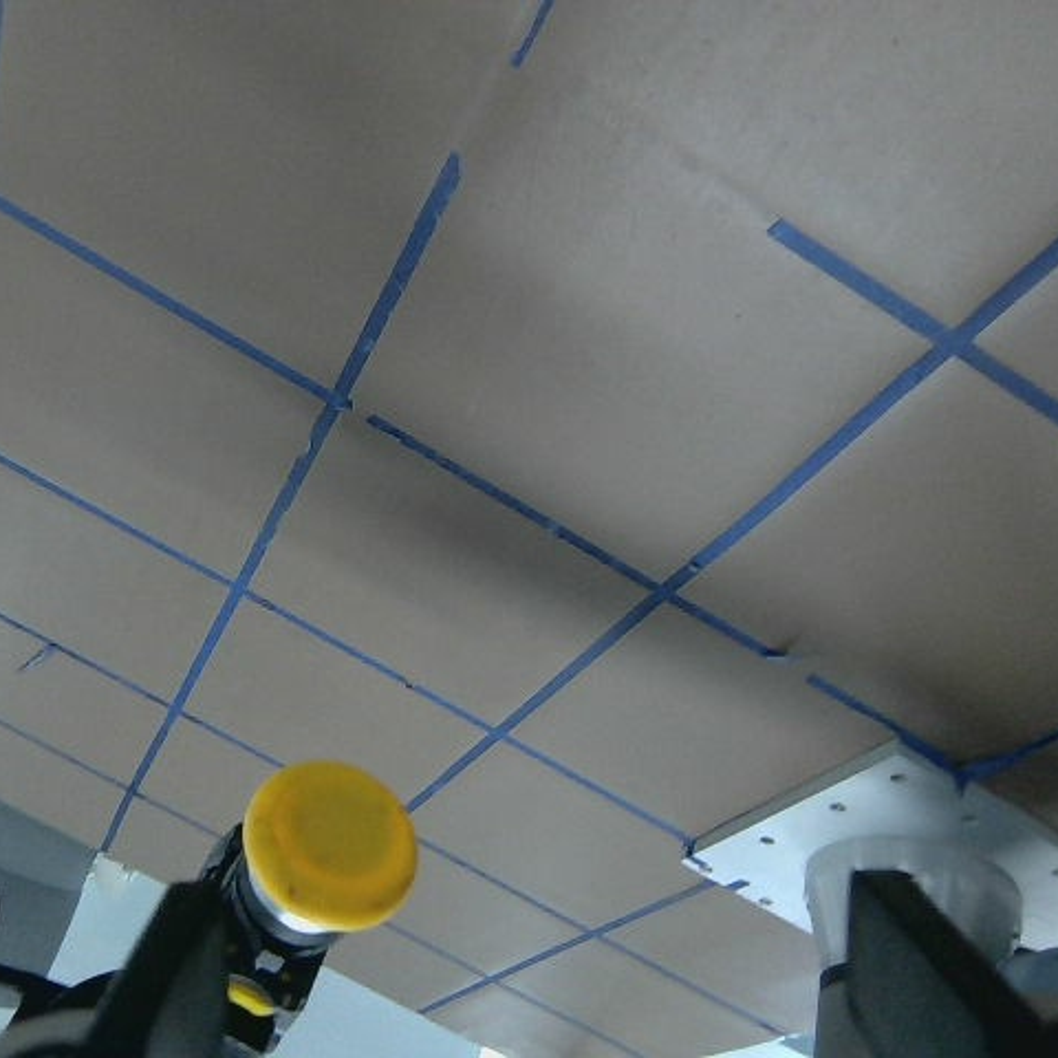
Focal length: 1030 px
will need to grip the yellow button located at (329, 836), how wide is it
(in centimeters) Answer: It's about 4.7 centimeters across.
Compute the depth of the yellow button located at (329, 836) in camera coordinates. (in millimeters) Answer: Estimated at 287 millimeters.
